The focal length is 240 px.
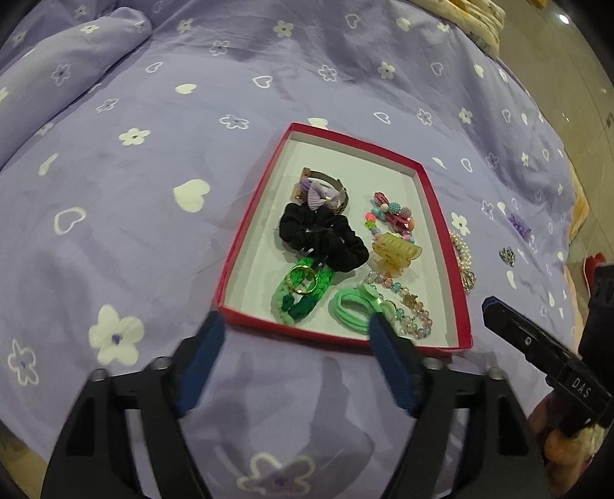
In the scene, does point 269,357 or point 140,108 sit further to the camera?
point 140,108

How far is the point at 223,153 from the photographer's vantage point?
25.5 centimetres

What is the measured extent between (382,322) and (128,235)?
20.1cm

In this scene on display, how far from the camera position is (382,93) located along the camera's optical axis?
43.2cm

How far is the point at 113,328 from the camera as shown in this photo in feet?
0.380

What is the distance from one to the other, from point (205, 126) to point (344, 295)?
0.908 feet

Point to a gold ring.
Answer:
(302, 279)

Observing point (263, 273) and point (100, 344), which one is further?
point (263, 273)

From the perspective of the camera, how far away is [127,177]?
19.4cm

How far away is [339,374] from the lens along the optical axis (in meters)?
0.138

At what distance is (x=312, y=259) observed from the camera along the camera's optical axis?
200 millimetres

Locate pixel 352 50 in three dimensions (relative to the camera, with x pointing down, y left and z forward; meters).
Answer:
(-0.422, -0.101, 0.374)

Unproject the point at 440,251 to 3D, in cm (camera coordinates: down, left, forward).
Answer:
(0.2, -15.4, 24.8)

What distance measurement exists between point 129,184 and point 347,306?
0.243 metres

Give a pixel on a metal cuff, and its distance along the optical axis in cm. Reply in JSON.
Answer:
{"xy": [327, 178], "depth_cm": 27.7}

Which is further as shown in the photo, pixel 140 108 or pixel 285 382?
pixel 140 108

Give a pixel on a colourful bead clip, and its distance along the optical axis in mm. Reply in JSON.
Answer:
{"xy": [389, 216], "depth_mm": 266}

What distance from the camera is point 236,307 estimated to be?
0.167 meters

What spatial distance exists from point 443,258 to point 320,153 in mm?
216

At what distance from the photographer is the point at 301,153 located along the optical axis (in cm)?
31.2
